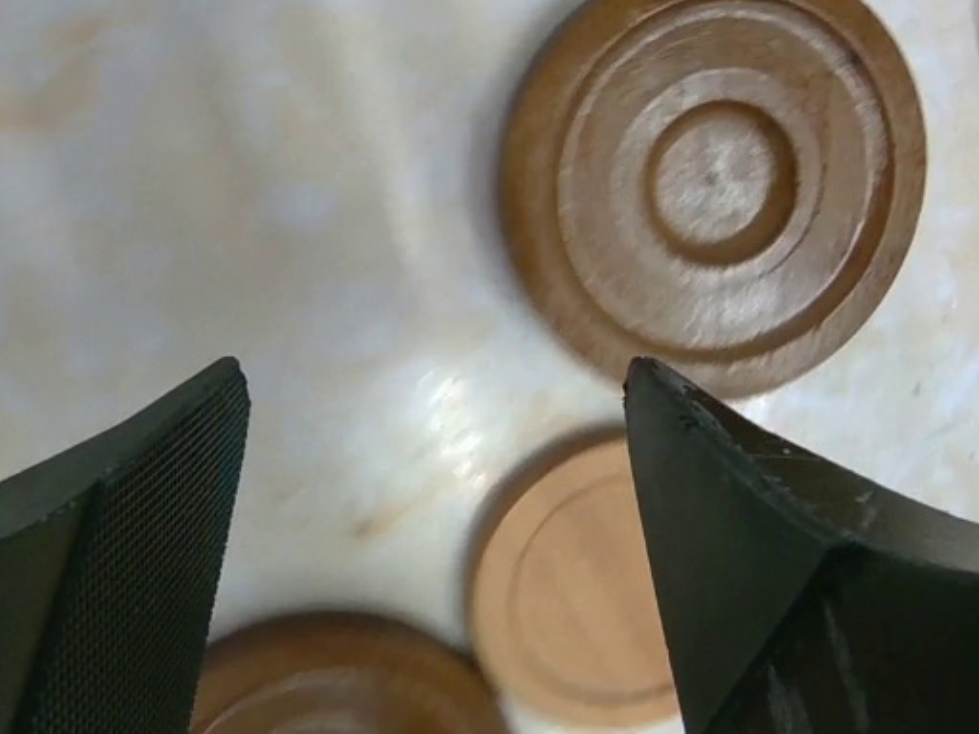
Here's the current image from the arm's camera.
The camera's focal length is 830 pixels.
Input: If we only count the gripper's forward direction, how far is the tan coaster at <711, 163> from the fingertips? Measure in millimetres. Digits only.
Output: 73
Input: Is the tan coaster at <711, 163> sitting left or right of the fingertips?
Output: right
